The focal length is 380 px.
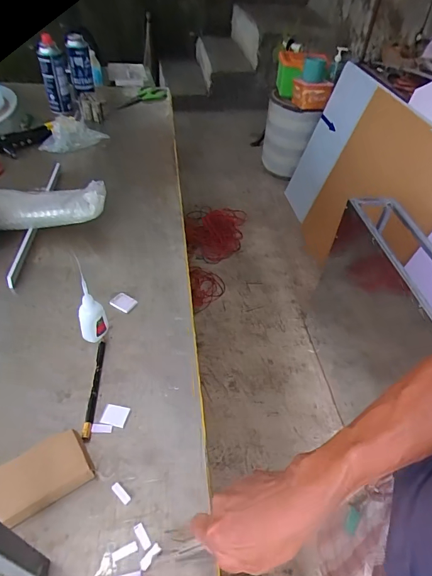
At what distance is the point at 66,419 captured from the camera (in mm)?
490

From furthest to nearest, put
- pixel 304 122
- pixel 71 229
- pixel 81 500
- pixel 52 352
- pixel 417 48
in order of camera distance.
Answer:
1. pixel 304 122
2. pixel 417 48
3. pixel 71 229
4. pixel 52 352
5. pixel 81 500

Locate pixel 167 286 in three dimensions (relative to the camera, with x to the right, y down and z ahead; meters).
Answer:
(-0.085, -0.003, 0.669)

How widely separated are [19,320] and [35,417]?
17.2cm

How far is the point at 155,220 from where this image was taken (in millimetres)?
808

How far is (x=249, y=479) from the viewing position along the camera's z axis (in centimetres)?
36.2

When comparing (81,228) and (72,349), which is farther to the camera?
(81,228)

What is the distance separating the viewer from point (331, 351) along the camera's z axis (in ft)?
5.029

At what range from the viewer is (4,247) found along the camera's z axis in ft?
2.311

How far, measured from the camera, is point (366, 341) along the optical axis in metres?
1.580

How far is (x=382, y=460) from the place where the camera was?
315mm

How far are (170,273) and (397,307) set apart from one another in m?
1.375

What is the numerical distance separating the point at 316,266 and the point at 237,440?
0.937 m

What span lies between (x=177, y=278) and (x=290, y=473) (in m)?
0.415

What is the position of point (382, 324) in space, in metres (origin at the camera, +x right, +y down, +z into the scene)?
(0.729, 0.159, 1.652)

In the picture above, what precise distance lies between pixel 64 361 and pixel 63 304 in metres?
0.117

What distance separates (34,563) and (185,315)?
36.8 centimetres

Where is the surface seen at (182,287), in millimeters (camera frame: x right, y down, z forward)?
(-60, -2, 671)

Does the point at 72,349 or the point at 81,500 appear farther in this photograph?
the point at 72,349

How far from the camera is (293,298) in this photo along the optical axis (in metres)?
1.731

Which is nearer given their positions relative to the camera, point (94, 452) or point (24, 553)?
point (24, 553)

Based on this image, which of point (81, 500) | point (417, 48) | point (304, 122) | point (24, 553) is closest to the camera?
point (24, 553)

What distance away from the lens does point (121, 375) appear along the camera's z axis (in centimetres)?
54.0
